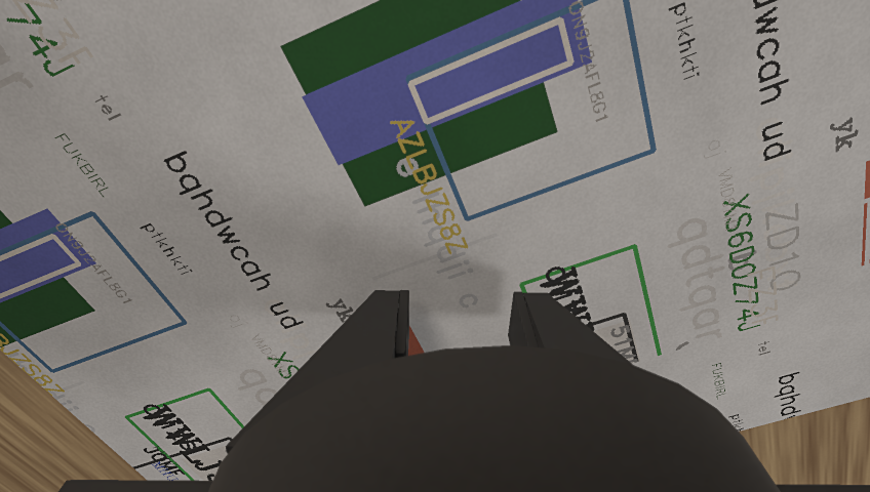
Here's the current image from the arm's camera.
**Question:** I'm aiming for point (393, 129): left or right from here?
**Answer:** left

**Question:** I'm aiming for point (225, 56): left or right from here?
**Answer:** left

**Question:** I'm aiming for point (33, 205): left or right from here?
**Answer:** left

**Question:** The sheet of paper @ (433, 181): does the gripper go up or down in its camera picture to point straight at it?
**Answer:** up

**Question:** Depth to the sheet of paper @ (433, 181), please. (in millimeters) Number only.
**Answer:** 118

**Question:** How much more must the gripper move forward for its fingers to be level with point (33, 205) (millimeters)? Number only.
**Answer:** 6

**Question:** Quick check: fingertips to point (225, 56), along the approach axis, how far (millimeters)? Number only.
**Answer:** 6

